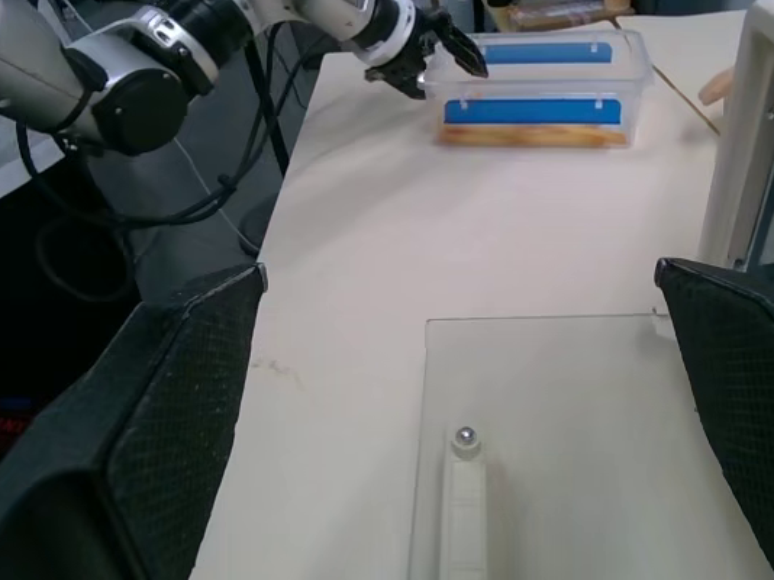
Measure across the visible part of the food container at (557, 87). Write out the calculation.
Actual size ≈ 18.2 cm
Edges: (422, 87), (644, 87)
Size in the image = 644 − 422 = 222 px
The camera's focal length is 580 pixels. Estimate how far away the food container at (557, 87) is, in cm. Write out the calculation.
Depth = focal length × actual size / size in the image = 580 × 18.2 / 222 = 47.5 cm
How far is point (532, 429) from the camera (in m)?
0.279
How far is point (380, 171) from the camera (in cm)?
50.5
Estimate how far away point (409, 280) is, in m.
0.385
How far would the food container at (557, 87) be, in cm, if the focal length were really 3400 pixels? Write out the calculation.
Depth = focal length × actual size / size in the image = 3400 × 18.2 / 222 = 278.7 cm
